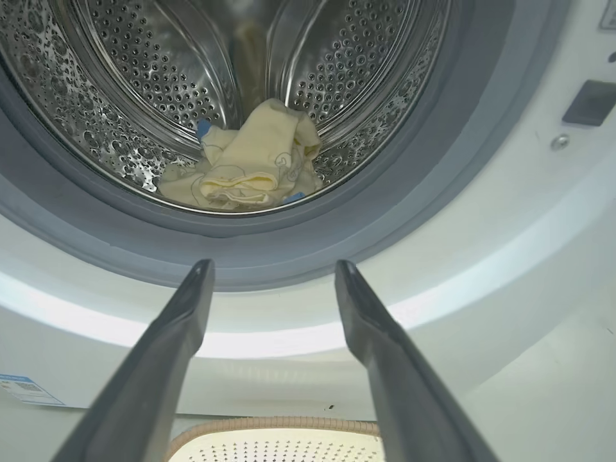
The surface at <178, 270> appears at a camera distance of 23.0 cm.
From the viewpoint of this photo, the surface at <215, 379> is 32.0 cm away.
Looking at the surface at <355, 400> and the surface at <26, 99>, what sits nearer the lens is the surface at <26, 99>.
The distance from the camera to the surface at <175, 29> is 40.4 cm.
